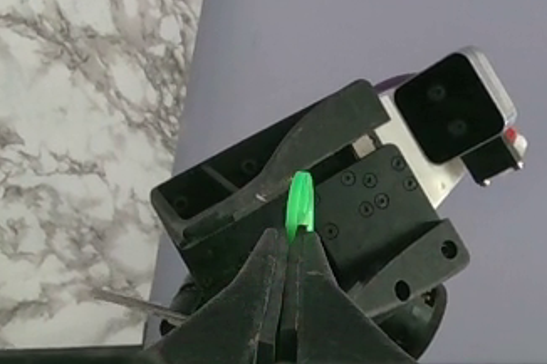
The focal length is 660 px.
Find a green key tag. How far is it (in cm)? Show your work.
Location: (302, 190)
Edge pixels: (299, 171), (299, 227)
Apparent size = 227 - 171 = 56 px
Real size: about 1.3 cm
Distance from the camera = focal length * real size / apparent size = 660 * 1.3 / 56 = 15.3 cm
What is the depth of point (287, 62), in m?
0.995
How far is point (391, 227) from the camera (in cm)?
27.2
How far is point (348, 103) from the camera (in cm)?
26.4
